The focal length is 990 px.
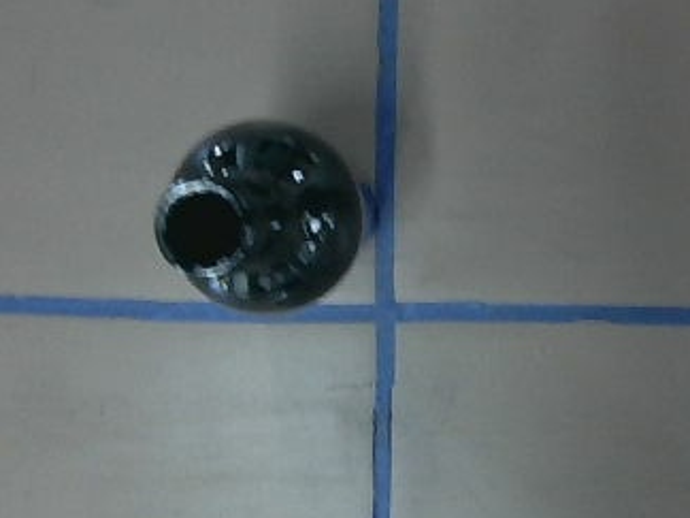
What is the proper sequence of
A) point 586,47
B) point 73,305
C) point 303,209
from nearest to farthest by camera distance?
point 303,209 < point 586,47 < point 73,305

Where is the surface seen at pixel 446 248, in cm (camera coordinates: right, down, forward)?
(5.2, -0.6, 50.8)

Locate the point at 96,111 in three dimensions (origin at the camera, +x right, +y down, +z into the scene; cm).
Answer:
(-12.6, -7.5, 52.0)

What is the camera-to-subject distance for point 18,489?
21.13 inches

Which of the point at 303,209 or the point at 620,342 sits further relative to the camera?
the point at 620,342

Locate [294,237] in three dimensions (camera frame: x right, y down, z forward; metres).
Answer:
(-0.017, -0.007, 0.348)

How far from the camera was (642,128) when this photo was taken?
495 mm

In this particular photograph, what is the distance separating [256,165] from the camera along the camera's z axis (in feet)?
1.161

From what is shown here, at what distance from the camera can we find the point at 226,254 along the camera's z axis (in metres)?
0.332

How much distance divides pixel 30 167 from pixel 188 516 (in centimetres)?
19.9

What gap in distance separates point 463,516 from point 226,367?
0.147m

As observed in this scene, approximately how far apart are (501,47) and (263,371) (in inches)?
8.19

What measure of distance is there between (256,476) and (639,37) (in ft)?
0.992

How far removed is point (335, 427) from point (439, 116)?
0.171 meters

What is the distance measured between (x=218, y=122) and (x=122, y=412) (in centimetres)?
15.9

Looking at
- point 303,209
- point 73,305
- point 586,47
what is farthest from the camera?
point 73,305

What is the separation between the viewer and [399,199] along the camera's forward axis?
20.02 inches

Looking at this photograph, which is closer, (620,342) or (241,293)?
(241,293)

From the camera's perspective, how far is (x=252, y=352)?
20.51 inches

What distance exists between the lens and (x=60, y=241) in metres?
0.526

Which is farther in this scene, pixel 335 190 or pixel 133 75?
pixel 133 75

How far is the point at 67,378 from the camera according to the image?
1.741 feet

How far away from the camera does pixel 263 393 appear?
52.2 centimetres
